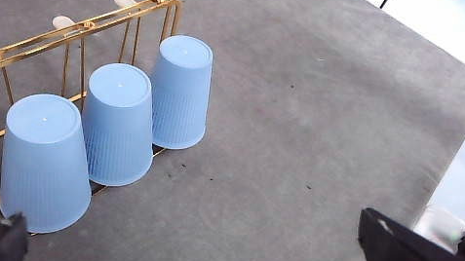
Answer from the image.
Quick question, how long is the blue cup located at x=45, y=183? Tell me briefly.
Around 129mm long.
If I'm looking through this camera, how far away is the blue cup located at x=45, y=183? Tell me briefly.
Depth: 368mm.
